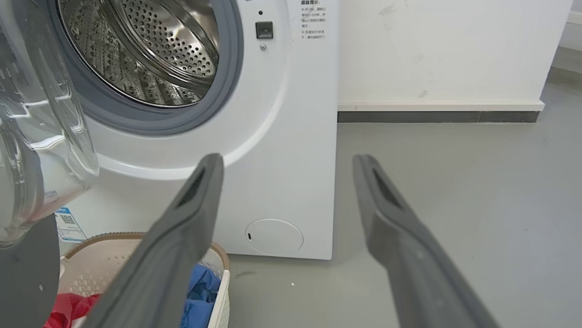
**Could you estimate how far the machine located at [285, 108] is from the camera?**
47.7 centimeters from the camera.

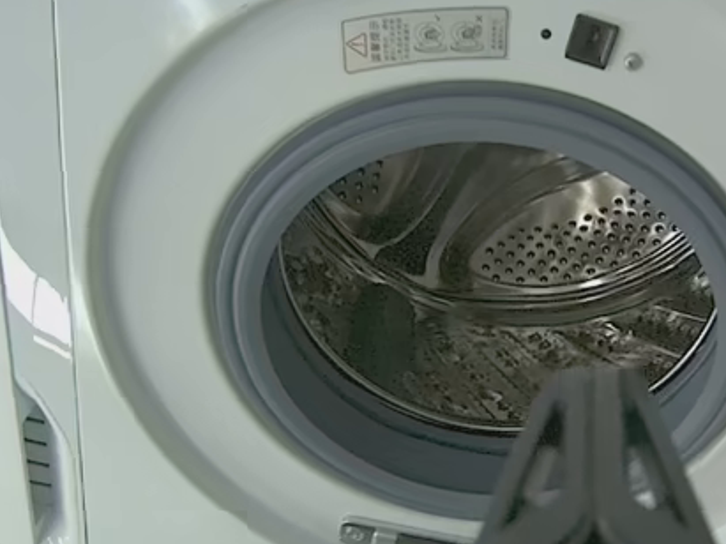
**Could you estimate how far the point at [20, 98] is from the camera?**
49.2 centimeters from the camera.

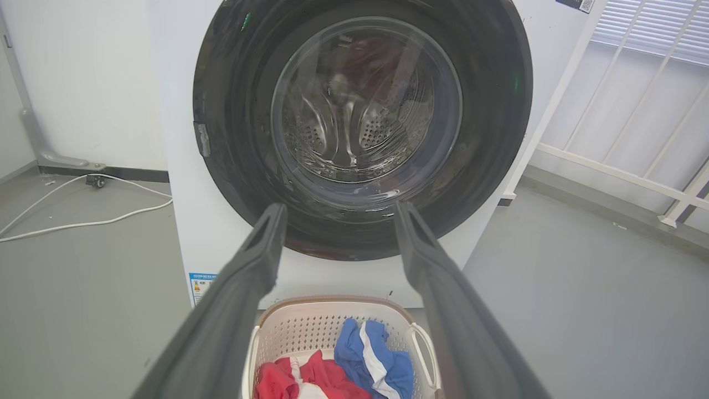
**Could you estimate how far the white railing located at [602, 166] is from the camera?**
153.0 centimeters from the camera.

